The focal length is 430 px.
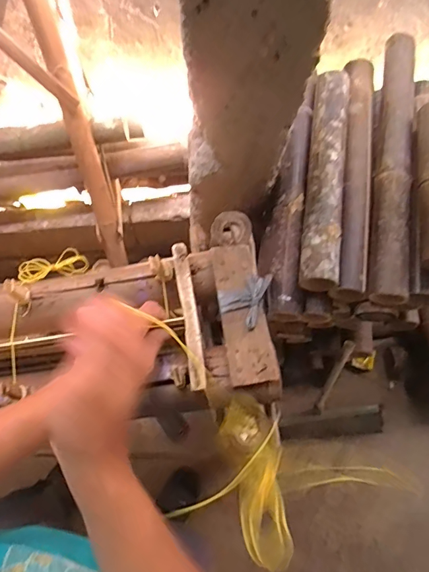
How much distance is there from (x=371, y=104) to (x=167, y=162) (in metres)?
0.517

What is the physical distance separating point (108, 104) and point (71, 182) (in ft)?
1.483

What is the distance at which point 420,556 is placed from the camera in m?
1.292

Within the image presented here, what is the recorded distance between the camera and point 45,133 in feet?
3.384

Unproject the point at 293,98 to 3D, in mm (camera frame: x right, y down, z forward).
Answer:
(114, -272, 615)

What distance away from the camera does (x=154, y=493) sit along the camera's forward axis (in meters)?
1.330

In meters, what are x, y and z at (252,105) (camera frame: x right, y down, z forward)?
(0.056, -0.266, 0.626)

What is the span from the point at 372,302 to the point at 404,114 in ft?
1.242

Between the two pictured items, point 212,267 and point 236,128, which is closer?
point 212,267

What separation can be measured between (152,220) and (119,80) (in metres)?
0.507

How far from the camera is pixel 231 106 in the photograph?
627 mm

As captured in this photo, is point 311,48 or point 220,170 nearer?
point 311,48

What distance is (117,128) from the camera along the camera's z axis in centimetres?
101.6

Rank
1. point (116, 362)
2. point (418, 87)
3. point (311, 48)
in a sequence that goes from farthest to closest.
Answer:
point (418, 87) > point (311, 48) > point (116, 362)

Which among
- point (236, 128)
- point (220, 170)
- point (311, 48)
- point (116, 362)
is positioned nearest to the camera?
point (116, 362)

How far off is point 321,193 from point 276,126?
6.26 inches

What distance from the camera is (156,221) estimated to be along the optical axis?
1275mm

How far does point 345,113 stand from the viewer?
0.843 metres

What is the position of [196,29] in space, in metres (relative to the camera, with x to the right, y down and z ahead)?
(-0.022, -0.305, 0.506)

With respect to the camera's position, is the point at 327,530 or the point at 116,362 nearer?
the point at 116,362

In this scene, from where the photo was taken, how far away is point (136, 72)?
1.387 meters

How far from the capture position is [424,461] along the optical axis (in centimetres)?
141.3

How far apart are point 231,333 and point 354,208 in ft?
1.352
